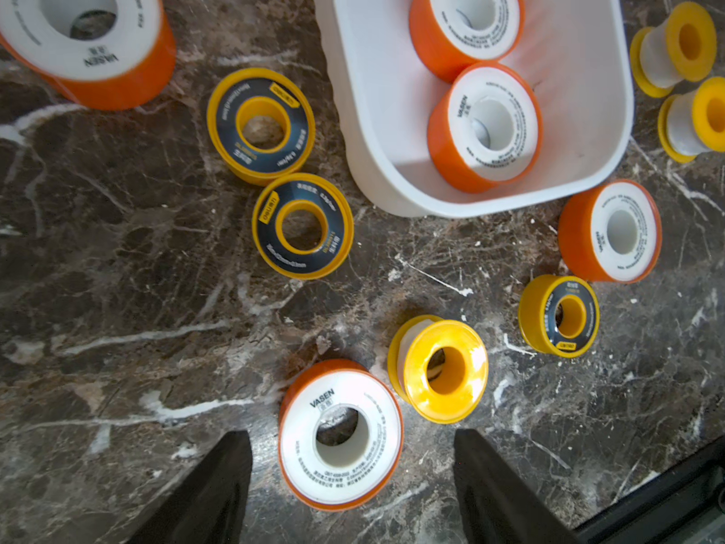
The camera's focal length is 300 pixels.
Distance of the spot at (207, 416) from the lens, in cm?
Roughly 16.9 centimeters.

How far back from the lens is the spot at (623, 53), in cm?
Somewhere near 17.6 centimeters.

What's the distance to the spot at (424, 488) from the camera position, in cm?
The spot at (424, 488) sits about 20.9 centimeters away.

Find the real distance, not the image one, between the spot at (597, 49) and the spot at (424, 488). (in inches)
About 10.8 inches.

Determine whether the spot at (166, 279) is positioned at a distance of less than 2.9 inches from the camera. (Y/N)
N

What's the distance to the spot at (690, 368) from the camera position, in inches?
Looks like 11.3 inches.

